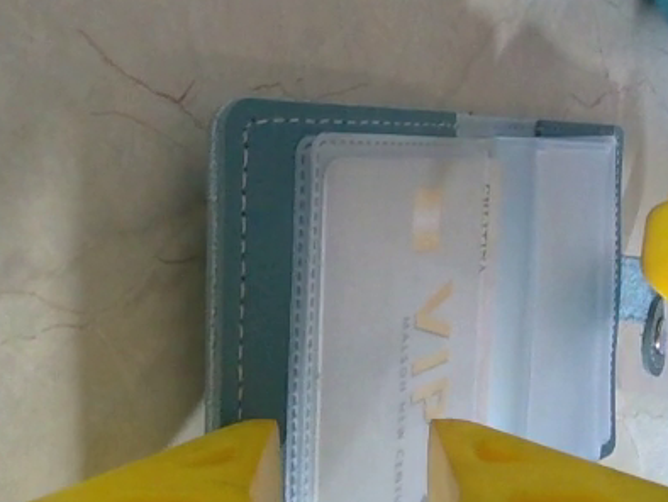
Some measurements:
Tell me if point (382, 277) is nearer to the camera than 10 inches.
Yes.
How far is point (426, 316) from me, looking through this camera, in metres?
About 0.121 metres.
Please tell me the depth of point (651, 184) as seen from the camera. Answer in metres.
About 0.243 metres.
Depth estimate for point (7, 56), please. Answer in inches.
About 2.9 inches.
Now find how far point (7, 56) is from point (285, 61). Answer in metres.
About 0.043 metres.
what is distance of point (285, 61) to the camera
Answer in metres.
About 0.105 metres.
